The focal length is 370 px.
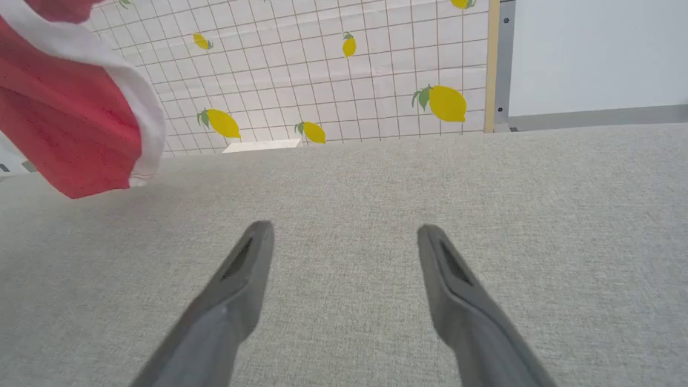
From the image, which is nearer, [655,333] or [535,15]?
[655,333]

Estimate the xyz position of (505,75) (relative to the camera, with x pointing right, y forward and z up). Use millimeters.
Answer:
(399, 922, 293)

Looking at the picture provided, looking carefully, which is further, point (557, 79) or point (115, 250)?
point (557, 79)

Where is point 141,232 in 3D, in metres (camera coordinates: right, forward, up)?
(-0.172, 0.306, -0.033)

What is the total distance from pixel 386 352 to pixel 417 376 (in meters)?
0.019

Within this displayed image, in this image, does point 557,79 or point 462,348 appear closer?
point 462,348

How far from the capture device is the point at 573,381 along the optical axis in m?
0.156

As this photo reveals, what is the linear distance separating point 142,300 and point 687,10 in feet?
3.668

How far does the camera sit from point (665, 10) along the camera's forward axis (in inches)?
30.86

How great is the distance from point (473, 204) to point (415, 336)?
0.380ft

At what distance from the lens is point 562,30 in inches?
33.41

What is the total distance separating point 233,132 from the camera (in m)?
0.997

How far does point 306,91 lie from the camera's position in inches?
34.77

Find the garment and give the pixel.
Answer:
(43,83)

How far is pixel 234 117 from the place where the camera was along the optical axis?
971 mm

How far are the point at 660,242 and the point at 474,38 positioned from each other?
631 mm

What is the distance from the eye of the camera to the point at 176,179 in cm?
38.7

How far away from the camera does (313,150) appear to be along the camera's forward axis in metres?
0.402
